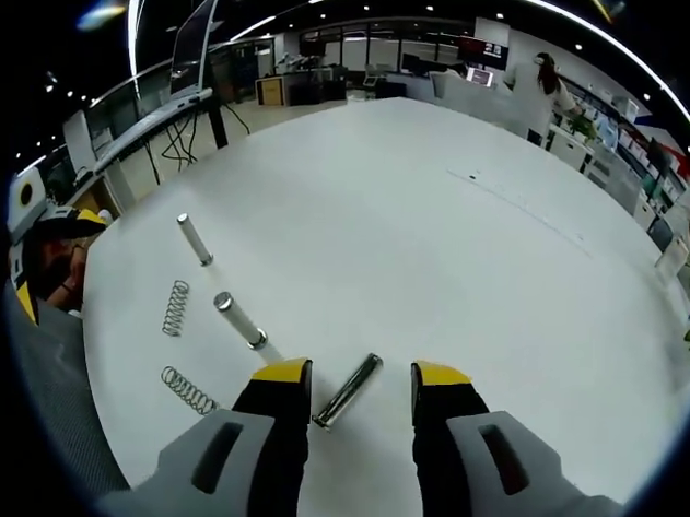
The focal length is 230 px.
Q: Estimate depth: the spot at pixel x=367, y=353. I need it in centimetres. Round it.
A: 15cm
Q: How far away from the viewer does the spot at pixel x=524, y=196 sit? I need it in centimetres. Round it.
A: 29cm
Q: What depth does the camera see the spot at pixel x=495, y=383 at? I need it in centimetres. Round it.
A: 12cm
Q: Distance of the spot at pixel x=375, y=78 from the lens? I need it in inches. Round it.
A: 151in
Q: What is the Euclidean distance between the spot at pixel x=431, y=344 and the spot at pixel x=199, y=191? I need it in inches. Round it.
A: 15in
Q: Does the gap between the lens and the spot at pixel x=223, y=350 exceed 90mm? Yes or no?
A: yes
